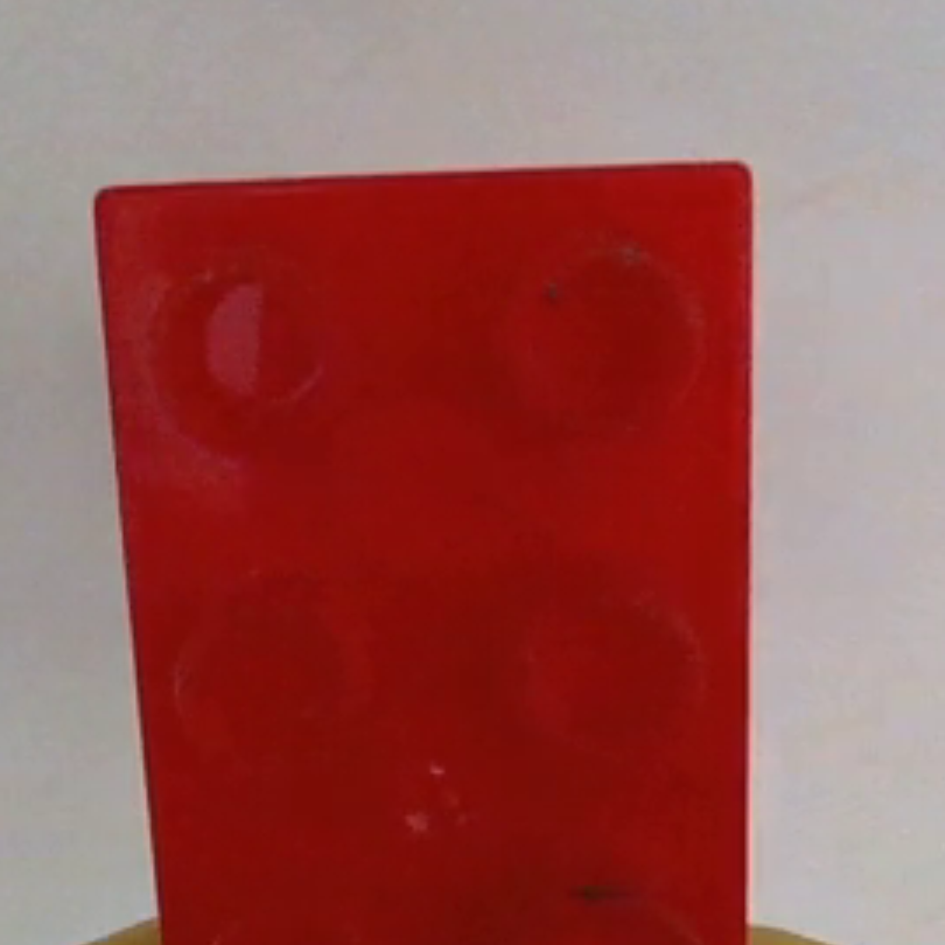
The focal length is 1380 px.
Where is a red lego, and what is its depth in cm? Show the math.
Pixel: (432, 414)
Opposite edges: (149, 757), (743, 736)
Span in pixels = √((743 - 149)² + (757 - 736)²) = 594 px
True span ≈ 2.9 cm
Depth = focal length · true span / span in pixels = 1380 · 2.9 / 594 = 6.7 cm
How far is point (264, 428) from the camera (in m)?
0.06
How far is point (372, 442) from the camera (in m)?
0.06
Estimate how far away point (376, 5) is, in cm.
14.9
